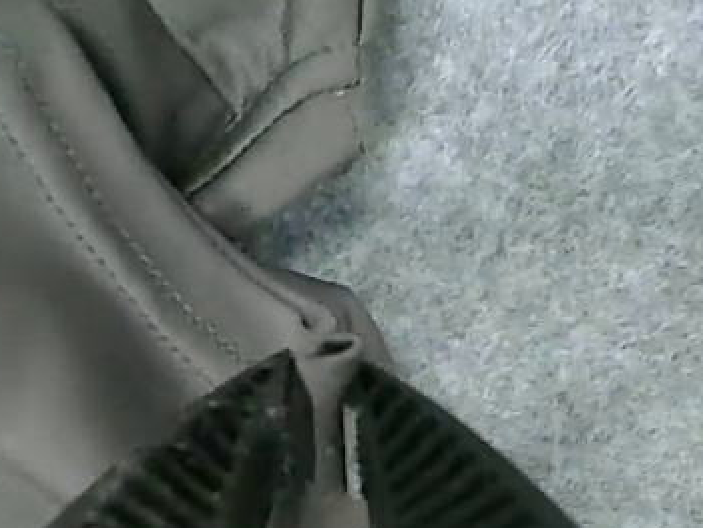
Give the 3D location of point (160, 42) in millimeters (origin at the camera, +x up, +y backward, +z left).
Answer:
(40, -163, 34)

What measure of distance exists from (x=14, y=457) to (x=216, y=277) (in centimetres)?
5.5

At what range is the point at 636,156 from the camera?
0.189 m

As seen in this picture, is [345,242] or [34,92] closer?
[34,92]

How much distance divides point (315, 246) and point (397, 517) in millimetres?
90

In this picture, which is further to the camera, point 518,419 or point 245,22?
point 518,419

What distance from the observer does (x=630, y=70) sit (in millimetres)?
182

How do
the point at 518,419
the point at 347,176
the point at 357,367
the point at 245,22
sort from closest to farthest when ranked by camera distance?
the point at 357,367 → the point at 245,22 → the point at 347,176 → the point at 518,419

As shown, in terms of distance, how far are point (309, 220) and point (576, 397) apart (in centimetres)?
7.7

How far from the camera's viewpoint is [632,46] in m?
0.180

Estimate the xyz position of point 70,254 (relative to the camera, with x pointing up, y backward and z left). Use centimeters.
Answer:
(0.2, -16.8, 5.2)

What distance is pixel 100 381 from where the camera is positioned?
17.4 cm

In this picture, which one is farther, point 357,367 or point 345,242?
point 345,242

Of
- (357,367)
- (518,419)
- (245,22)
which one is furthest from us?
(518,419)

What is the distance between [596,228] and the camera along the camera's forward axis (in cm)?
19.4

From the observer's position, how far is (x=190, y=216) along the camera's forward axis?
0.549ft

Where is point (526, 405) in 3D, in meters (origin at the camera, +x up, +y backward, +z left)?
(-0.033, -0.208, -0.040)

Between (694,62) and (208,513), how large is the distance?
0.446 ft

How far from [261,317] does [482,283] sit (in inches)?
2.02

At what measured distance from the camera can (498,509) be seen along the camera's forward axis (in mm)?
102

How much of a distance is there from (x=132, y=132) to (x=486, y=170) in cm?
7.1

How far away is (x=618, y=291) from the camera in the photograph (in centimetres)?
20.1

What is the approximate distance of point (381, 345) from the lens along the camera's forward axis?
7.56 inches
